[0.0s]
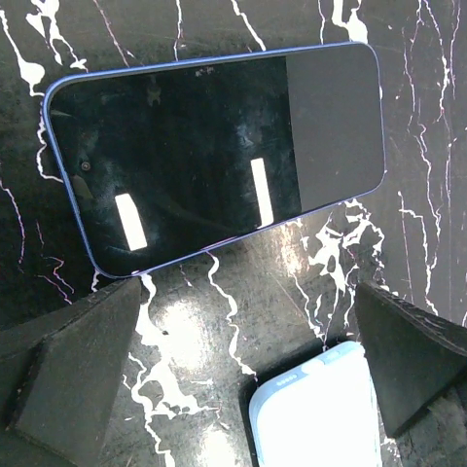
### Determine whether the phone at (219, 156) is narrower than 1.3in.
No

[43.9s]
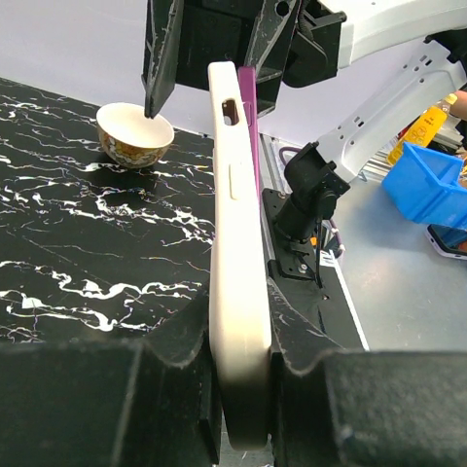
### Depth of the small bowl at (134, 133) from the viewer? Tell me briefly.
Looks like 23.7in.

